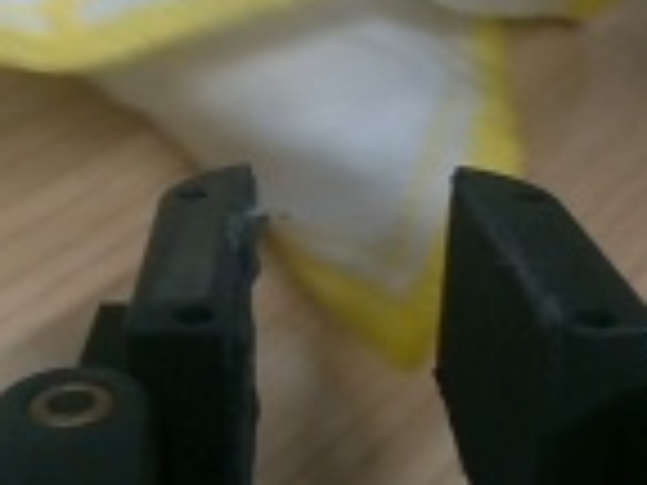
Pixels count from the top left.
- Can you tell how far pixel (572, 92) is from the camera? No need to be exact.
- ~16 cm.
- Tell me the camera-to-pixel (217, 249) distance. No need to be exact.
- ~8 cm.
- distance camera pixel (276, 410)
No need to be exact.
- ~12 cm.
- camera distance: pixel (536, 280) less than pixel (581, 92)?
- Yes.
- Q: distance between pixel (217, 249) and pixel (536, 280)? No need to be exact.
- ~3 cm.
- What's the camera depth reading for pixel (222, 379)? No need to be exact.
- ~7 cm.
